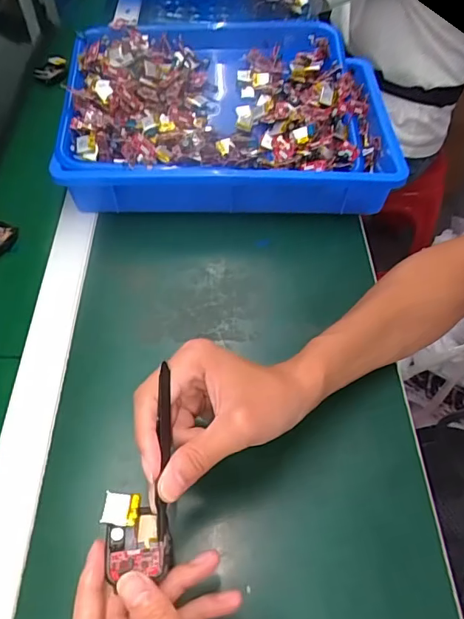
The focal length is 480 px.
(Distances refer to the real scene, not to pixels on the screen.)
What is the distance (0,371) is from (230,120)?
0.370 m

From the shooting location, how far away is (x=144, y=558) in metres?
0.282

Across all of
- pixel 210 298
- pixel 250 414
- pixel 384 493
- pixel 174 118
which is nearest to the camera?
pixel 250 414

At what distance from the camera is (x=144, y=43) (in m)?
0.590

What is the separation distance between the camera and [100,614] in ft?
0.867

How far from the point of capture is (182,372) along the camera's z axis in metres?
0.311

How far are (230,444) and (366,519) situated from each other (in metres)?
0.132

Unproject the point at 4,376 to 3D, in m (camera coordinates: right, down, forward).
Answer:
(-0.203, 0.060, 0.429)

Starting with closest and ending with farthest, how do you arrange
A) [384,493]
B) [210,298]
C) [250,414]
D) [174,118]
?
[250,414], [384,493], [210,298], [174,118]

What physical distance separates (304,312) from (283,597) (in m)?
0.239

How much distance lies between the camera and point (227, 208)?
53.7 cm

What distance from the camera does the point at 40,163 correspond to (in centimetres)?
68.7

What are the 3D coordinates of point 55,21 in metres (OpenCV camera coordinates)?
(-0.604, -0.983, 1.642)

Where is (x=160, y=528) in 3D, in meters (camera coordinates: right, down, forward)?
(-0.043, 0.132, 0.290)

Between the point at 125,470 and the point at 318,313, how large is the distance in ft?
0.734

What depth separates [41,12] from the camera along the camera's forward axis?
5.189 feet

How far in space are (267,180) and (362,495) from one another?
1.021ft

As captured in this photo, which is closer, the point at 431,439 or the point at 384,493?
the point at 384,493

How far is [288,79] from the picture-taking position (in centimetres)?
58.4

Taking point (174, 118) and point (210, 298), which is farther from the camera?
point (174, 118)

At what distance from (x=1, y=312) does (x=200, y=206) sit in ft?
0.766

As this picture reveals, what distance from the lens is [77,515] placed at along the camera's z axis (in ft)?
1.169

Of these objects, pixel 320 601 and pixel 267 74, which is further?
pixel 267 74
